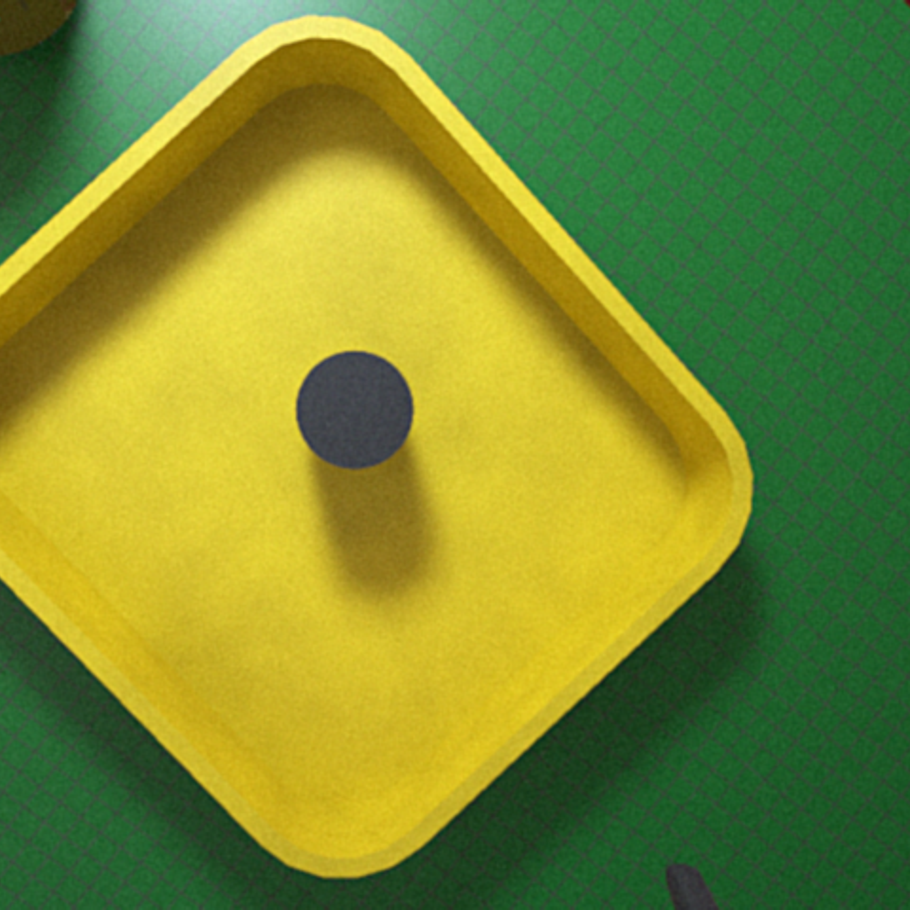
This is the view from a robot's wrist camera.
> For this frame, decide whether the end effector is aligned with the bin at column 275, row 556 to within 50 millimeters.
no
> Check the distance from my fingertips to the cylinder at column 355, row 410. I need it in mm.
207 millimeters
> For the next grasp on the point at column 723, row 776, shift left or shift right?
right
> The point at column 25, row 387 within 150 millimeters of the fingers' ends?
no
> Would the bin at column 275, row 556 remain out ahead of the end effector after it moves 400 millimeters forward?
no
